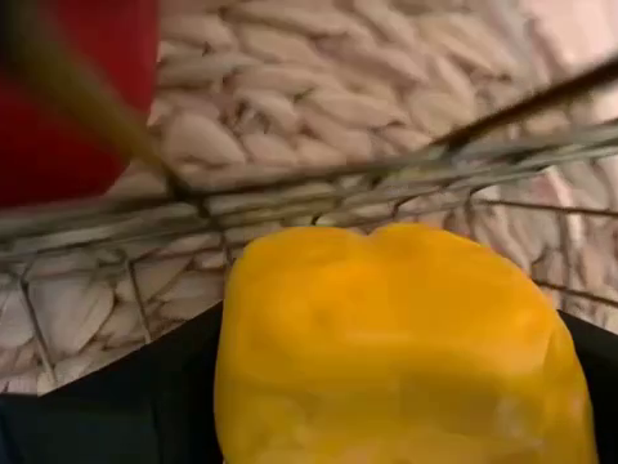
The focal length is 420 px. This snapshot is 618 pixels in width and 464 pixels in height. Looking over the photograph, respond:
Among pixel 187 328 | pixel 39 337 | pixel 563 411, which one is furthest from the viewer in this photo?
pixel 39 337

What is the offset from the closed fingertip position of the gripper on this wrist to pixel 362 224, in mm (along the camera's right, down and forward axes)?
(0, -22, 41)

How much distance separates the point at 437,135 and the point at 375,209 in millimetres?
36

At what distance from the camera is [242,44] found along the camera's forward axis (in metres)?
0.134

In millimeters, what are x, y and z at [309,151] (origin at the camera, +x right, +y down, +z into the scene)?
(1, -27, 141)

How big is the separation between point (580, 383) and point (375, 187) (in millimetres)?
96

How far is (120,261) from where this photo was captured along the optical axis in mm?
135

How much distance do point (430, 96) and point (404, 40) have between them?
2.1 cm

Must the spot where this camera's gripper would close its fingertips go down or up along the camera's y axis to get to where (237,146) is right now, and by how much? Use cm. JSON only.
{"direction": "up", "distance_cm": 4.6}

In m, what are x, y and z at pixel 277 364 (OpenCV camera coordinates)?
(-0.005, 0.020, 0.064)

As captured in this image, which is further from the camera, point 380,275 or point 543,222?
point 543,222

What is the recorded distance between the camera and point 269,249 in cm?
8.3

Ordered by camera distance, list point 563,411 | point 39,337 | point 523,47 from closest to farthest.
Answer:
point 563,411 < point 39,337 < point 523,47

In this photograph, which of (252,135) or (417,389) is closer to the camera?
(417,389)

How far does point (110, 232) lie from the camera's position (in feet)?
0.437

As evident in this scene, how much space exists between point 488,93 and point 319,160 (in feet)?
0.235

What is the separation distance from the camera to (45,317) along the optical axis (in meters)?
0.134

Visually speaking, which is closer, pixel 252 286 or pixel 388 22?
pixel 252 286

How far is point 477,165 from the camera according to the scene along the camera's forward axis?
0.156 meters

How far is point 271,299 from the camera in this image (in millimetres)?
69

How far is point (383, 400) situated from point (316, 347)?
1.2 cm

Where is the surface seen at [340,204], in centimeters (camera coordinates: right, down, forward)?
(1.1, -1.0, 14.7)

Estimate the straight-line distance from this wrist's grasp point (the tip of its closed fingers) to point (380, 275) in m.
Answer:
0.041

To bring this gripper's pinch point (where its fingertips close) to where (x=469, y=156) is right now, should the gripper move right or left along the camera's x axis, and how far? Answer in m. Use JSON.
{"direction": "right", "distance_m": 0.040}

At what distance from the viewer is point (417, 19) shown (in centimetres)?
14.4

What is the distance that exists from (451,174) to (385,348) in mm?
110

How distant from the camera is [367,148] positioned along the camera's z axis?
146 mm
